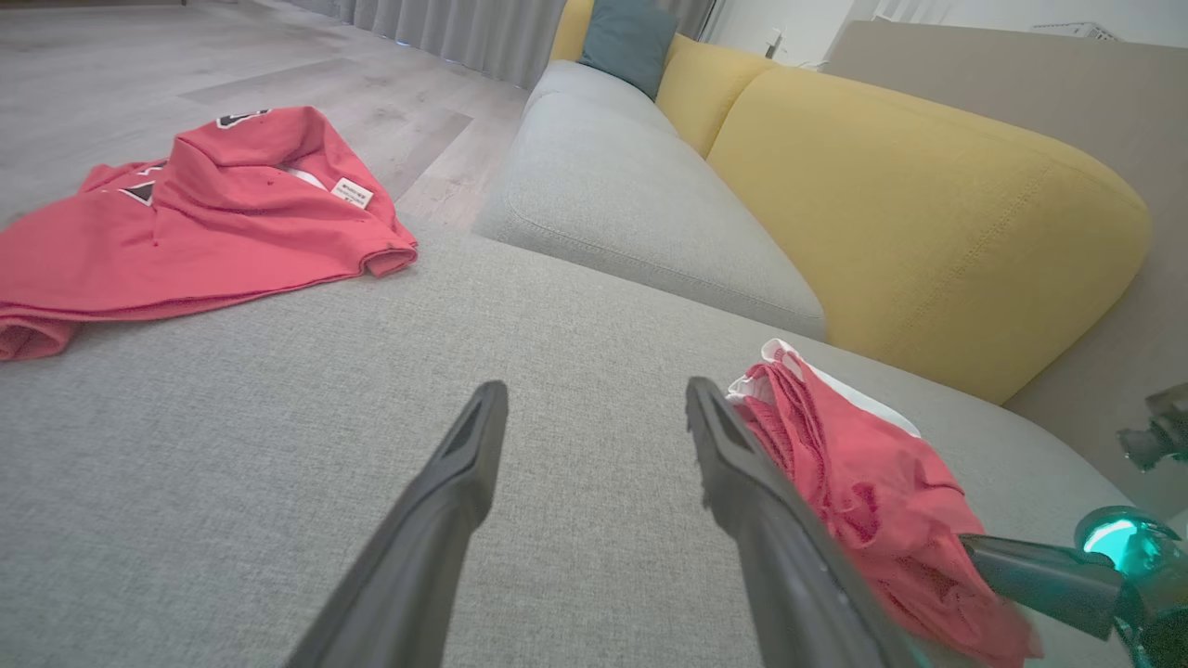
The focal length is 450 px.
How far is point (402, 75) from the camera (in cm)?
238.2
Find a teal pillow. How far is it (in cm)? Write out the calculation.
Position in the image: (633, 29)
Opposite edges: (586, 31), (665, 55)
Span in the image = √((665 − 586)² + (55 − 31)²) = 83 px
Physical span ≈ 44.2 cm
Distance from the camera = focal length × physical span ÷ span in the image = 450 × 44.2 ÷ 83 = 239.6 cm
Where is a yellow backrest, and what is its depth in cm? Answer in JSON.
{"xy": [959, 230], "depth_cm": 60.3}
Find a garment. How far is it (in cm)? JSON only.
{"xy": [868, 474], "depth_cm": 24.3}
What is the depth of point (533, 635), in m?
0.175
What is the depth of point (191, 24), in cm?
185.3
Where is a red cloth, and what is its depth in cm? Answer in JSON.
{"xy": [191, 233], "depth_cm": 28.3}
